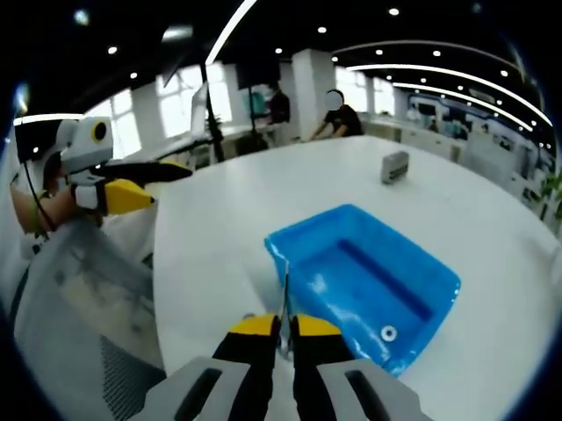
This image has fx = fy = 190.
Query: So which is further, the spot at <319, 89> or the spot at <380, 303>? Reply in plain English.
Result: Probably the spot at <319, 89>.
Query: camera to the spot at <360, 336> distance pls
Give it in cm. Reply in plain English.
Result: I'd estimate 13.6 centimeters.
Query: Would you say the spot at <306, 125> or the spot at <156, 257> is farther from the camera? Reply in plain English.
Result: That would be the spot at <306, 125>.
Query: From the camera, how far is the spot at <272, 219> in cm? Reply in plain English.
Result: It's roughly 31.0 centimeters from the lens.
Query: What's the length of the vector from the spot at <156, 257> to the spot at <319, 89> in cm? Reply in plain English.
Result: Around 390.3 centimeters.
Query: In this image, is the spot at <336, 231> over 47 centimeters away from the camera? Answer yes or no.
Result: No
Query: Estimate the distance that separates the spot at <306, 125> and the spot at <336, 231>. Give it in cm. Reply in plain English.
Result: roughly 397.2 centimeters
